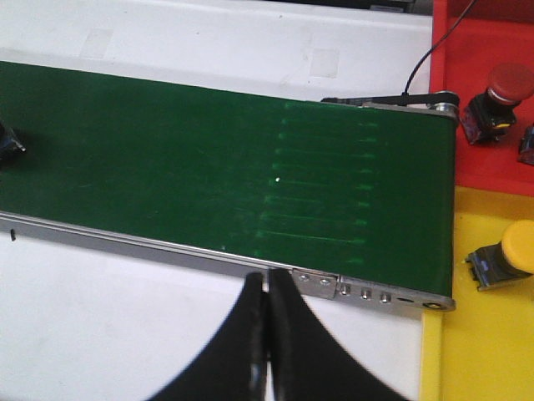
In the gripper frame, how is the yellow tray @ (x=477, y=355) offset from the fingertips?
right 16.4 centimetres, down 16.5 centimetres, forward 16.4 centimetres

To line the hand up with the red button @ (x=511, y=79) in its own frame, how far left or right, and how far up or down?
right 19.9 centimetres, up 3.6 centimetres

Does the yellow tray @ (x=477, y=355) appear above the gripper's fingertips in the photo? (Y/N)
N

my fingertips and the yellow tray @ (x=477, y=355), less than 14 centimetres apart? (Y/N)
N

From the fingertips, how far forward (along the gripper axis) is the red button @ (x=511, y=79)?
25.8 centimetres

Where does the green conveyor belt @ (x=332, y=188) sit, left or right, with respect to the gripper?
right

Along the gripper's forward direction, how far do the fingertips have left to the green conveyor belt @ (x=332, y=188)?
20.5 centimetres

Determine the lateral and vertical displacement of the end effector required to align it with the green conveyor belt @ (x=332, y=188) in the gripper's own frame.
right 4.9 centimetres, down 4.0 centimetres

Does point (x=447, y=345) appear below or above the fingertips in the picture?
below

